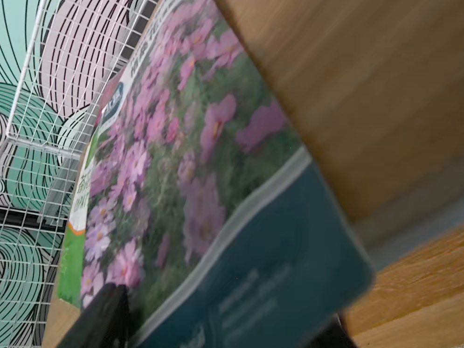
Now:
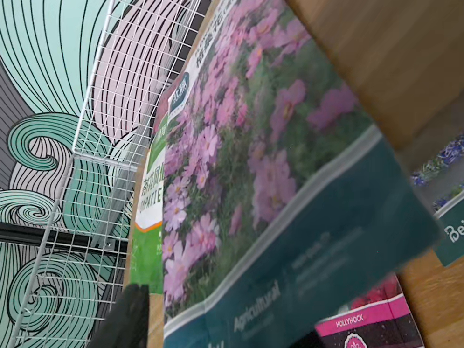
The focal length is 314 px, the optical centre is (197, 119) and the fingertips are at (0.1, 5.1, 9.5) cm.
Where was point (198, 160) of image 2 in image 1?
[126, 179]
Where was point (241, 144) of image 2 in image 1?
[170, 163]
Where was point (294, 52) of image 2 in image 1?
[226, 65]
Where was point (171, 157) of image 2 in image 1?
[98, 175]
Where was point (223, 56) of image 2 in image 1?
[156, 66]
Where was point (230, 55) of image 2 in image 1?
[163, 65]
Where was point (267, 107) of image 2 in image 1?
[197, 124]
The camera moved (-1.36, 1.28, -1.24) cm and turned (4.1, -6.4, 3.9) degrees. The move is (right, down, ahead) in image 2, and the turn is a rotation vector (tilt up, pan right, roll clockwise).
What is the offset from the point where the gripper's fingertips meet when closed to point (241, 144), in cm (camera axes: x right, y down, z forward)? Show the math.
In image 1: (170, 163)
Lens distortion: small
With the camera's turn undone = (170, 163) rotated by (-4.1, 6.4, -3.9) degrees = (209, 187)
Disparity in y = 187 - 144 = 43 px
Pixels from centre = 187 - 119 = 68 px
Depth = (focal length × move down - pixels from centre × move ahead) / disparity = (314 × 1.28 - 68 × (-1.24)) / 43 = (401.92 - (-84.32)) / 43 = 486.24 / 43 = 11.3 cm
Right of the camera = (x - centre x) × depth / focal length = (241 - 197) × 11.3 / 314 = 1.6 cm
Down from the camera = (y - centre y) × depth / focal length = (144 - 119) × 11.3 / 314 = 0.9 cm
From the fingertips = (right, down, depth) - fingertips = (1.6, 0.9, 11.3) - (0.1, 5.1, 9.5) = (1.5, -4.2, 1.8) cm
Between the fingers? no
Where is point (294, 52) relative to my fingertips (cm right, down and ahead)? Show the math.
In image 1: (226, 65)
Lens distortion: small
With the camera's turn undone = (226, 65) rotated by (-4.1, 6.4, -3.9) degrees = (258, 84)
Disparity in x = 258 - 294 = -36 px
Pixels from centre = 258 - 197 = 61 px
Depth = (focal length × move right - pixels from centre × move ahead) / disparity = (314 × (-1.36) - 61 × (-1.24)) / (-36) = (-427.04 - (-75.64)) / (-36) = -351.4 / (-36) = 9.8 cm
Right of the camera ≈ 3.0 cm
Down from the camera ≈ -1.9 cm
From the fingertips = (right, down, depth) - fingertips = (3.0, -1.9, 9.8) - (0.1, 5.1, 9.5) = (2.9, -7.0, 0.3) cm
Between the fingers? no
